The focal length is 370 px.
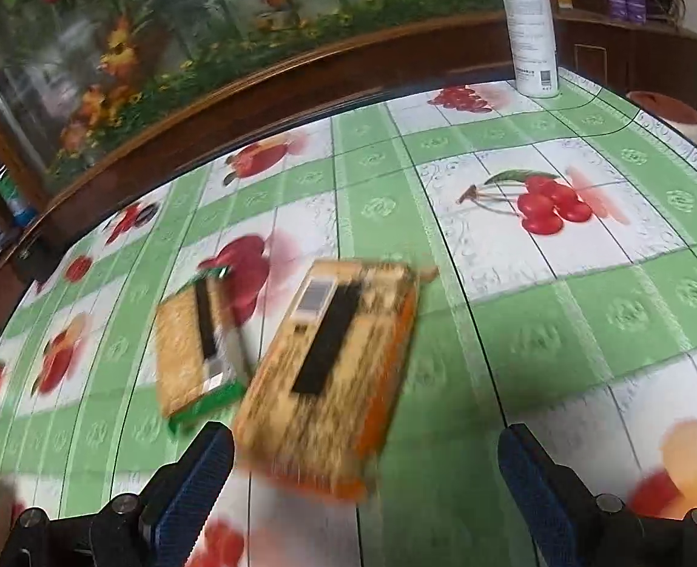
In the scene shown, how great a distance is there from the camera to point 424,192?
233 mm

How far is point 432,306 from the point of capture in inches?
6.71

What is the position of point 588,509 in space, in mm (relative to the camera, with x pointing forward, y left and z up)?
(58, -52, -48)

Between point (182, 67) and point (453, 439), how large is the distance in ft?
3.853

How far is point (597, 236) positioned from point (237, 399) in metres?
0.199

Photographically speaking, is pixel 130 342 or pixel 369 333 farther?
pixel 130 342

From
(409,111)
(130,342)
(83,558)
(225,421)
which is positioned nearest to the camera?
(83,558)

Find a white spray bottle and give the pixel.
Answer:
(528, 8)

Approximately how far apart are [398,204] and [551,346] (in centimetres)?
13.2

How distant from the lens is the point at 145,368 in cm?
20.6

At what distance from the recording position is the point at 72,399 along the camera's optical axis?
21.3 centimetres

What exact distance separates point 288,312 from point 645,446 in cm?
16.2

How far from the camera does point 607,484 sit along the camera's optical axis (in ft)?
0.300

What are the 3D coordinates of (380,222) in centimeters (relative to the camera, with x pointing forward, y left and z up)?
(22.6, -1.9, 3.7)

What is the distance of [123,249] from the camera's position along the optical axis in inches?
13.54

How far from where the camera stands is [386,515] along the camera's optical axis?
0.113 meters

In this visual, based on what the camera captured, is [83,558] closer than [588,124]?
Yes

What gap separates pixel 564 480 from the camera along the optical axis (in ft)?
0.226
